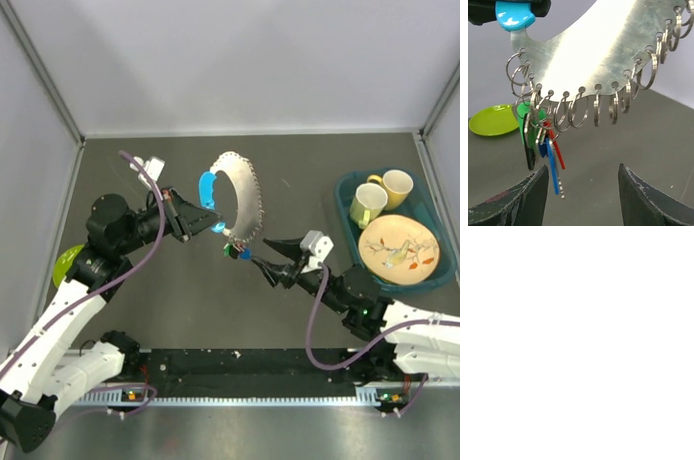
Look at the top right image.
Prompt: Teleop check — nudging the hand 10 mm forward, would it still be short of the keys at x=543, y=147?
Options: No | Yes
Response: Yes

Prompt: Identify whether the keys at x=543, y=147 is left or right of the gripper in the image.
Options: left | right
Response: left

